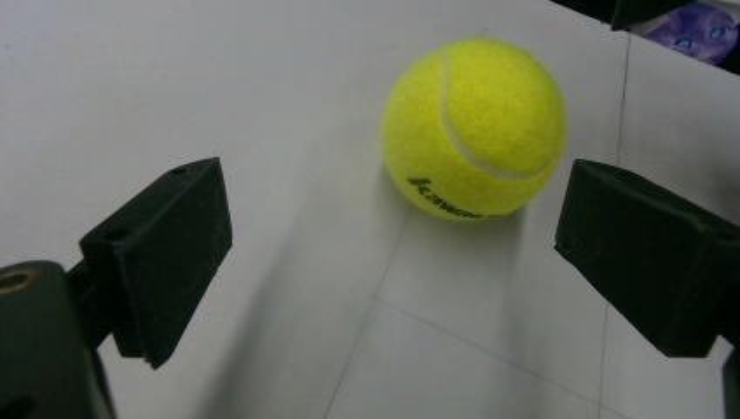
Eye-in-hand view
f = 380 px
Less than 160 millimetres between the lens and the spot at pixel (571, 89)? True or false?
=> false
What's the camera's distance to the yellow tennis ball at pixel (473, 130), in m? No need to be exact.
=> 0.12 metres
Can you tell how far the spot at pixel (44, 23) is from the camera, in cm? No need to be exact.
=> 17 centimetres
